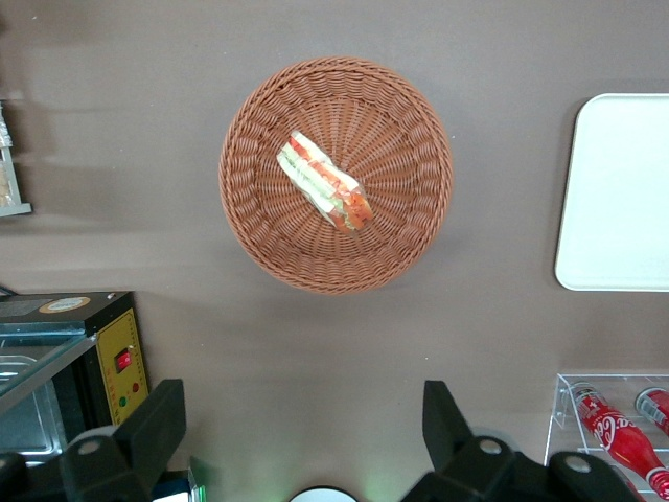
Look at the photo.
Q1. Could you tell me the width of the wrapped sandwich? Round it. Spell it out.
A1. Five centimetres

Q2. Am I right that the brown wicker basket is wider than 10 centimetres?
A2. Yes

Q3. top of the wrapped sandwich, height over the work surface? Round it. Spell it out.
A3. Thirteen centimetres

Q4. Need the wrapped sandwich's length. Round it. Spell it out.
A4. Fifteen centimetres

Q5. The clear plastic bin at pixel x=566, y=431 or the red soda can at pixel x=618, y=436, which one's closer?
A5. The red soda can

